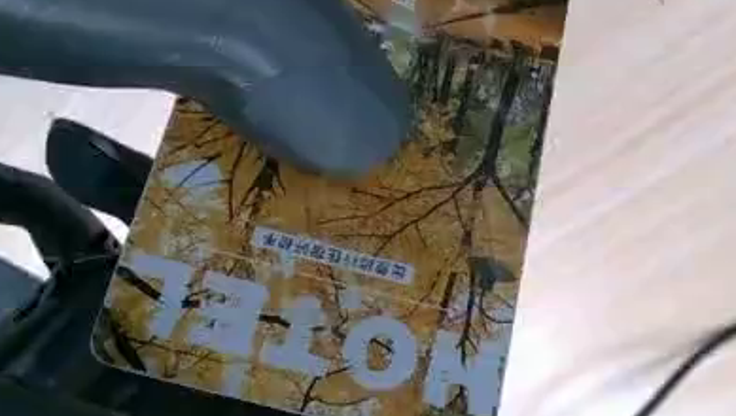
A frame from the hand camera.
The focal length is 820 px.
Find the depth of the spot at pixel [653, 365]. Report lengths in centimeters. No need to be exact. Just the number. 33
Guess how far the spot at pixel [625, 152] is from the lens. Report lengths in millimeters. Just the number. 248
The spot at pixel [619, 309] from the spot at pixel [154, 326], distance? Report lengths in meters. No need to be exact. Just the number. 0.23
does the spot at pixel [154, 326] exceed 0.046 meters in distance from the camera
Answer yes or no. yes
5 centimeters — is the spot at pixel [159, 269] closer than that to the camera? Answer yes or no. no
